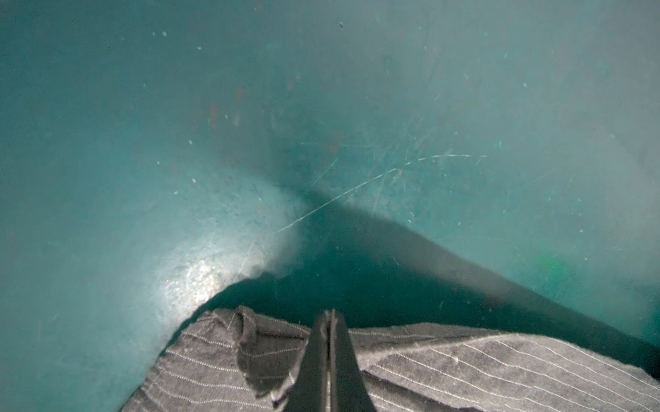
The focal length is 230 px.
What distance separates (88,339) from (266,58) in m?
0.175

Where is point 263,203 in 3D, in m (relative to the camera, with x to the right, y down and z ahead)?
(-0.036, 0.001, 0.129)

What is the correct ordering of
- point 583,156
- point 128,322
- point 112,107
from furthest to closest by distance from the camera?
1. point 583,156
2. point 128,322
3. point 112,107

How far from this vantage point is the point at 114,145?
0.369 ft

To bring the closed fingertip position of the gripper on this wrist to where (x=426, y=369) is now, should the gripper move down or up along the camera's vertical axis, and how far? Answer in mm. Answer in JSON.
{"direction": "down", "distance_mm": 50}

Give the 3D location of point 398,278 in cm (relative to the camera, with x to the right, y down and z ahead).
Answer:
(4.7, 4.9, 15.4)

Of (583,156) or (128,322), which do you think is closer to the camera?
(128,322)

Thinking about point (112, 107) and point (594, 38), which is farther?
point (594, 38)

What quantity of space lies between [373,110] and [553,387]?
0.239 metres

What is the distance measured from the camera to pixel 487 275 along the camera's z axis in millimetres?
165

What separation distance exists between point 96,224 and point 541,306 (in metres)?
0.300

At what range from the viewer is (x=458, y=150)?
0.141 metres

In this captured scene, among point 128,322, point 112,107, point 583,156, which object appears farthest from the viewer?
point 583,156

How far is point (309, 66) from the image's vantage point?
0.388 ft

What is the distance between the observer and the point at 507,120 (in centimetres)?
14.2

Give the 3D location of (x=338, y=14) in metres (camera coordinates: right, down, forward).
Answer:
(0.005, -0.087, 0.115)

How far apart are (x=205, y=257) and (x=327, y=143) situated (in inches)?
3.59

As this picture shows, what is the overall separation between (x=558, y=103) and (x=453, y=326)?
14.9 cm

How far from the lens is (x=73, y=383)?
0.441 feet

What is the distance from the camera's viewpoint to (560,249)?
0.560ft

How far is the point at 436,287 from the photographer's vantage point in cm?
16.0

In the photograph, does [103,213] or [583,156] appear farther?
[583,156]

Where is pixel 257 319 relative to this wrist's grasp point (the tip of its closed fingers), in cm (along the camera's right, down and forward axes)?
(-3.9, 1.3, 3.9)

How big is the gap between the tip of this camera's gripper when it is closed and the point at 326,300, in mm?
56

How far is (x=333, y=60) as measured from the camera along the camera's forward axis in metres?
0.119

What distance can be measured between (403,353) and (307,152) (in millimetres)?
127

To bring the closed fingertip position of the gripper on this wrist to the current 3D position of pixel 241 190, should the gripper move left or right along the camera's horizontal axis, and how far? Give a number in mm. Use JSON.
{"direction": "left", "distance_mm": 46}
